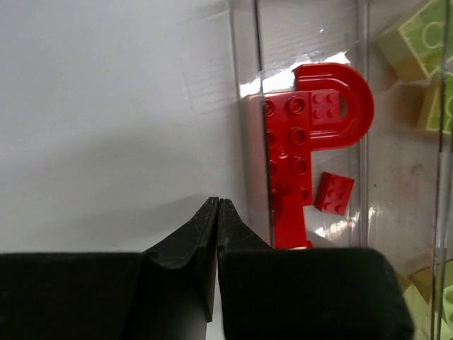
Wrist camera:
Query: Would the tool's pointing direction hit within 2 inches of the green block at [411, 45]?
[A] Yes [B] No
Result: [B]
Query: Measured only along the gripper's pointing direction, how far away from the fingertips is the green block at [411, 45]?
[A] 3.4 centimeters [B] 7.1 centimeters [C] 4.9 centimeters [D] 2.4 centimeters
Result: [B]
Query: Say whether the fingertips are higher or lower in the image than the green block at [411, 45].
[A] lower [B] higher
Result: [A]
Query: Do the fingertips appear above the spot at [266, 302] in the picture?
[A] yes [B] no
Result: [A]
